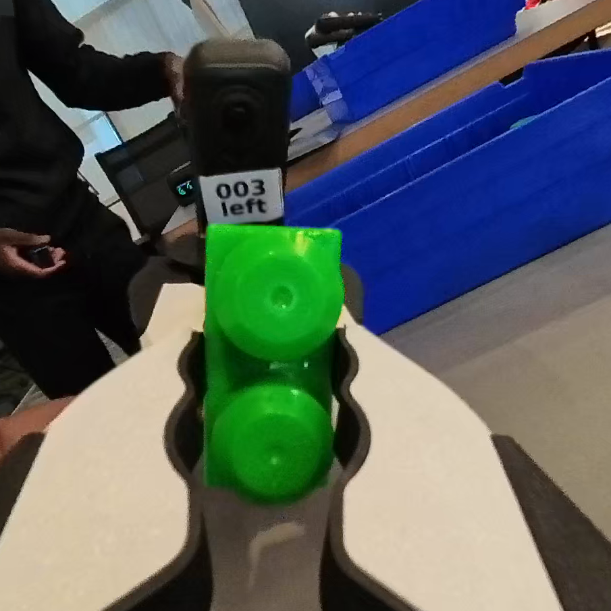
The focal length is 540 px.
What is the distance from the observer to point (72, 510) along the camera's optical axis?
0.073 meters

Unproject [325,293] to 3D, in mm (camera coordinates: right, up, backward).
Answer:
(3, 1, -109)

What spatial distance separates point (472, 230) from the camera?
424 millimetres

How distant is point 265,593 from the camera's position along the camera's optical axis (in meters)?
0.254

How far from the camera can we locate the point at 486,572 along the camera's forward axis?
68 mm

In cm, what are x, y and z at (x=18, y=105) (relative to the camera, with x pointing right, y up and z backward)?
(-45.3, 30.2, -86.9)

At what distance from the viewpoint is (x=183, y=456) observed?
98 millimetres

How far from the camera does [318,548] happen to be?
0.875ft

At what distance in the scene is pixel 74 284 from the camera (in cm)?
95.4

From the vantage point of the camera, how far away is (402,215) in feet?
1.342

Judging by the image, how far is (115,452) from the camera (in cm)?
8.4

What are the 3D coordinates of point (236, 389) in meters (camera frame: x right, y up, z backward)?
(-0.016, -0.020, -0.121)
